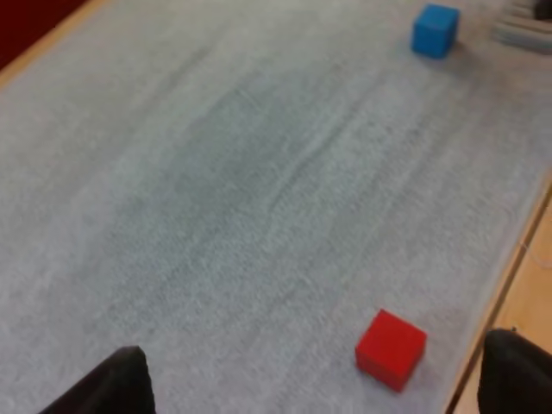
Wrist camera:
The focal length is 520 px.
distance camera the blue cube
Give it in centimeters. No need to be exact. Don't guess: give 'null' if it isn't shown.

59 cm.

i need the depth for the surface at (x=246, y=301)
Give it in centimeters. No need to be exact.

46 cm.

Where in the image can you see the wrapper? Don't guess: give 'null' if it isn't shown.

null

